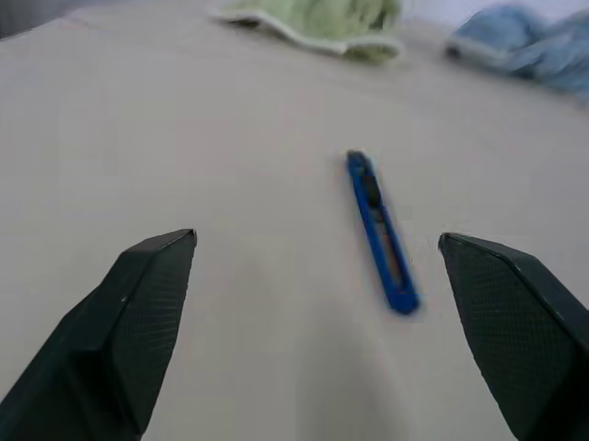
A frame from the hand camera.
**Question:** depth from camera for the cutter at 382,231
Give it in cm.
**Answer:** 20.4cm or so.

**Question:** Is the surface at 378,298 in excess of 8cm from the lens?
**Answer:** yes

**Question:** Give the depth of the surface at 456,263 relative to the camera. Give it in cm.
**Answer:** 9.5cm or so.

